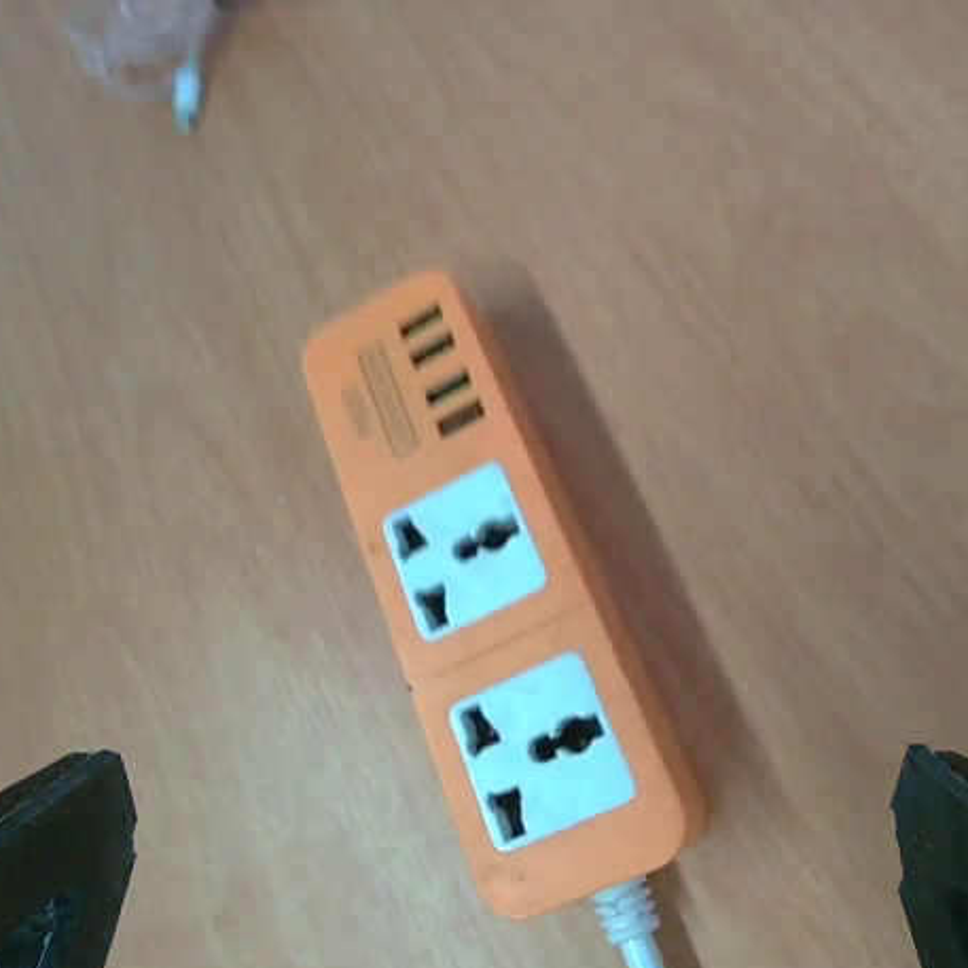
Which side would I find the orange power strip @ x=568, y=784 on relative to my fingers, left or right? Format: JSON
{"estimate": "right"}
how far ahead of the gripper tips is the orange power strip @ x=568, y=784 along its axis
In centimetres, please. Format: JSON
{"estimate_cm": 6.1}
